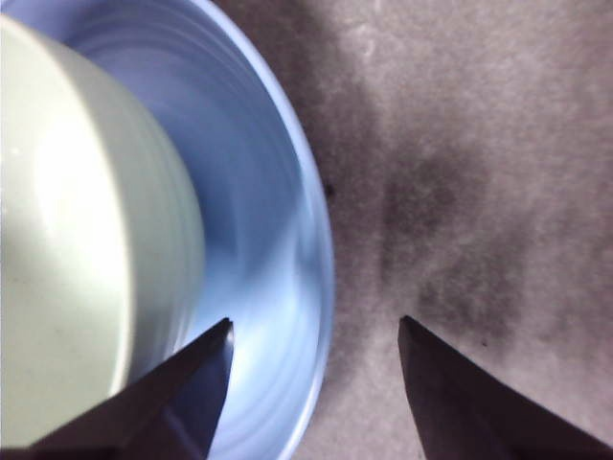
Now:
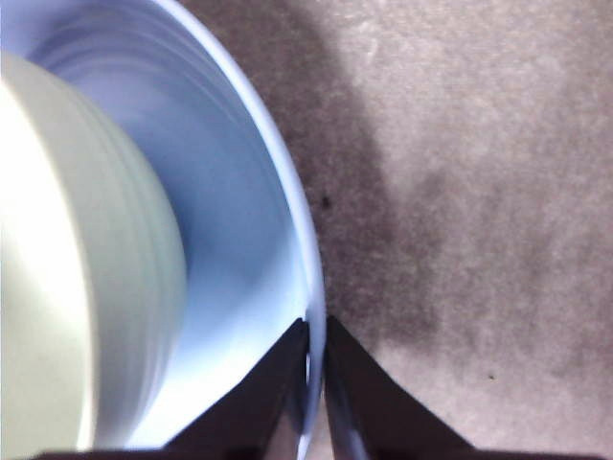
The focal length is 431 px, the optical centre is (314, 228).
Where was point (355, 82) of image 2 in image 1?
[355, 80]
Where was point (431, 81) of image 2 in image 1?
[423, 77]
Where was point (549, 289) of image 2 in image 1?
[533, 261]
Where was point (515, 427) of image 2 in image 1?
hidden
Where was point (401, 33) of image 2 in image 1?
[395, 34]
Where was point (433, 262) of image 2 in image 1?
[429, 241]
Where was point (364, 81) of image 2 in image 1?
[363, 79]
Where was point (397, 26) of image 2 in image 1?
[392, 28]
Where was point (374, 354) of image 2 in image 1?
[377, 329]
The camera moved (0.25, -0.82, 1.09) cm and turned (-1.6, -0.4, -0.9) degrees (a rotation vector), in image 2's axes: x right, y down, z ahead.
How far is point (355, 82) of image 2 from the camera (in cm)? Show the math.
In image 1: (355, 80)
Lens distortion: small
With the camera's turn undone = (355, 80) rotated by (1.6, 0.4, 0.9) degrees = (361, 67)
Shift in y = 67 - 82 = -15 px
Pixels from centre = 67 - 228 = -161 px
Depth = (focal length * move down - pixels from centre * move ahead) / shift = (431 * (-0.82) - (-161) * 1.09) / (-15) = (-353.42 - (-175.49)) / (-15) = -177.93 / (-15) = 11.9 cm
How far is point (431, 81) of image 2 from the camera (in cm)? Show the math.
In image 1: (423, 77)
Lens distortion: small
With the camera's turn undone = (423, 77) rotated by (1.6, 0.4, 0.9) degrees = (430, 65)
Shift in y = 65 - 81 = -16 px
Pixels from centre = 65 - 228 = -163 px
Depth = (focal length * move down - pixels from centre * move ahead) / shift = (431 * (-0.82) - (-163) * 1.09) / (-16) = (-353.42 - (-177.67)) / (-16) = -175.75 / (-16) = 11.0 cm
